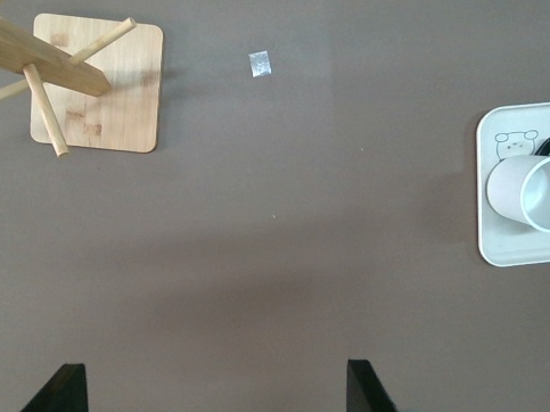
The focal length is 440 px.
Is distance camera to the spot at (351, 204) smaller than 110 centimetres?
A) No
B) Yes
B)

Can you measure the spot at (273, 263) to the spot at (351, 204)?
A) 13 centimetres
B) 7 centimetres
A)

Let me know the depth of the spot at (142, 92).
A) 146 centimetres
B) 90 centimetres
C) 55 centimetres
C)

distance camera the spot at (273, 263)
A) 90 centimetres
B) 61 centimetres
B)

What distance separates the spot at (446, 175) from the camera?
A) 37 centimetres
B) 101 centimetres
C) 61 centimetres
D) 168 centimetres
C)

Distance between the spot at (73, 306) and the spot at (171, 112) please
A) 30 centimetres
B) 45 centimetres
A)

